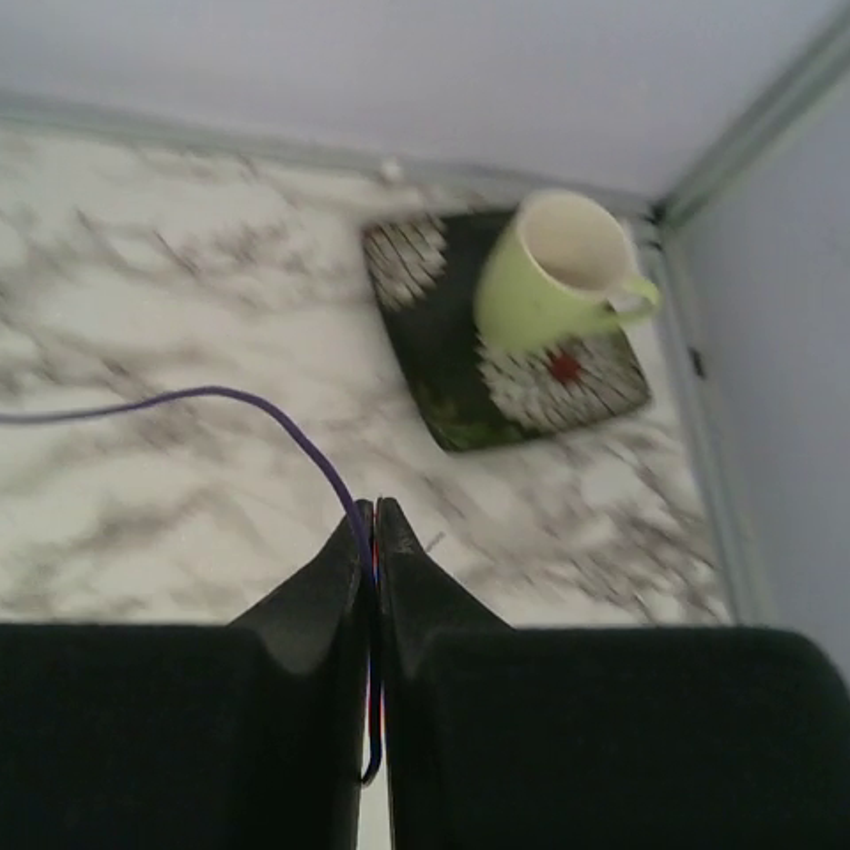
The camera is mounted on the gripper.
Q: For the green mug at (x=565, y=257), is its width over 20 cm?
A: No
Q: What's the distance between the green mug at (x=565, y=257) and the dark patterned tray at (x=482, y=397)?
A: ~11.4 cm
Q: Please report the distance between the lens and the green mug at (x=565, y=257).
A: ~48.7 cm
